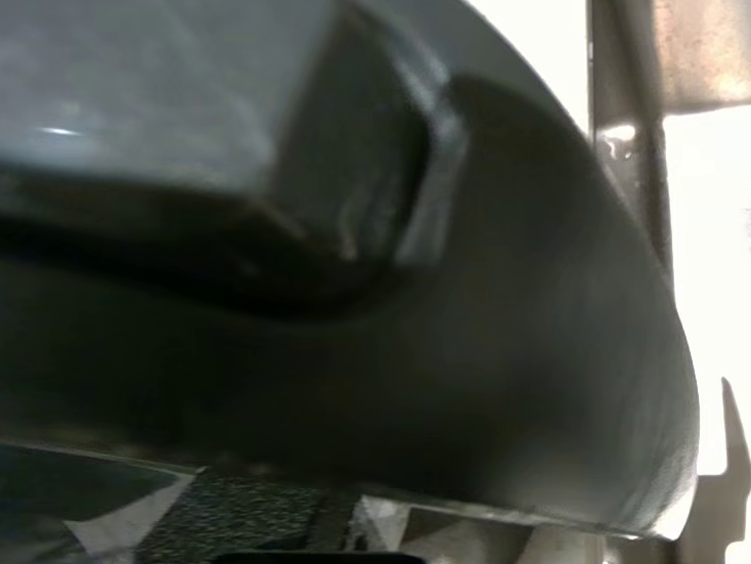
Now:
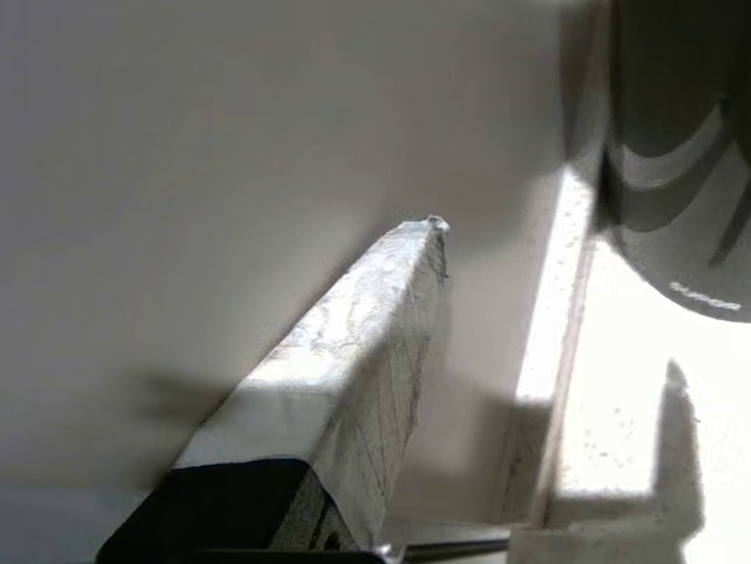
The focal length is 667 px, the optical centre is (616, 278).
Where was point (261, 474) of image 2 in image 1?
on the gripper
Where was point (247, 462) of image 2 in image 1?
on the gripper
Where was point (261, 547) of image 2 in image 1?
on the gripper
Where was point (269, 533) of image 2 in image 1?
on the gripper
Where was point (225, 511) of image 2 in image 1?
on the gripper
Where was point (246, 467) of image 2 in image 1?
on the gripper
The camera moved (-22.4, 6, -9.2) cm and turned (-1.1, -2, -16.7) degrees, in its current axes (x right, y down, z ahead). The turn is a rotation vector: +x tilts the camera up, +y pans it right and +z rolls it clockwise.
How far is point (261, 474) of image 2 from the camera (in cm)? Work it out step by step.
In image 1: it moves with the camera, so can't triangulate
Depth ≈ 7.2 cm
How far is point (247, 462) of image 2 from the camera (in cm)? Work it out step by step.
In image 1: it moves with the camera, so can't triangulate
Depth ≈ 7.4 cm
